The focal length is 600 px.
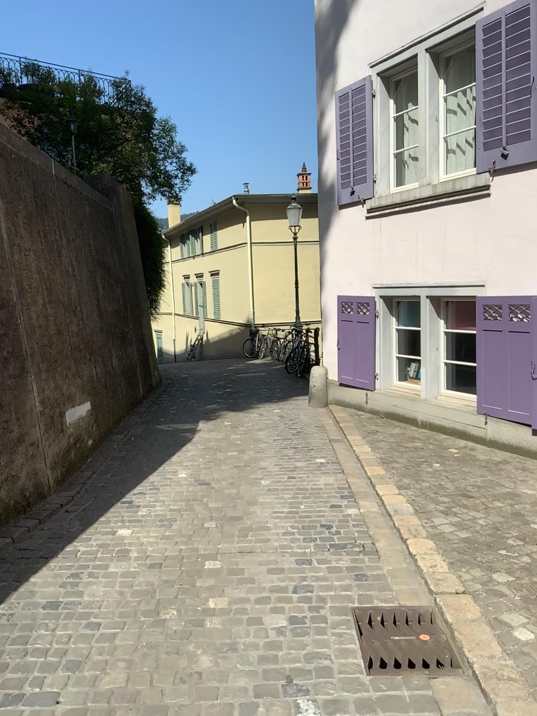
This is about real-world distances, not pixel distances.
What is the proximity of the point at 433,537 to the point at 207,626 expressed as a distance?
1.49 m

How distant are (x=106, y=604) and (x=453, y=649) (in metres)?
1.58

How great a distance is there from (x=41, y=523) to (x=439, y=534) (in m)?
2.54

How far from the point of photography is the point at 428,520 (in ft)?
12.2

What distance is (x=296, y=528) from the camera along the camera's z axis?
148 inches

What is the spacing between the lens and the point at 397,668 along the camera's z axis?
2307 millimetres

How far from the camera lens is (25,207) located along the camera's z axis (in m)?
4.80

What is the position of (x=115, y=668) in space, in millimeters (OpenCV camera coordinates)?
(-604, 1218, 2334)

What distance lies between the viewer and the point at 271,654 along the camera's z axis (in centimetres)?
240

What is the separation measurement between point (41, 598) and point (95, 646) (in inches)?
23.3

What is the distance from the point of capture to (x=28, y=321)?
177 inches

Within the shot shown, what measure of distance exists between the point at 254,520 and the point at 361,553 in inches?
33.0

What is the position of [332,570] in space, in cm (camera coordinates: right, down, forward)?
(33, 114, 317)

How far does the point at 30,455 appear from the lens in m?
4.20

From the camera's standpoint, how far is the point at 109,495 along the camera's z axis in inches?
180

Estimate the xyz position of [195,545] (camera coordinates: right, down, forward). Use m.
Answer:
(-0.44, 1.12, 3.54)

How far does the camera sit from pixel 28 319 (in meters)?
4.49
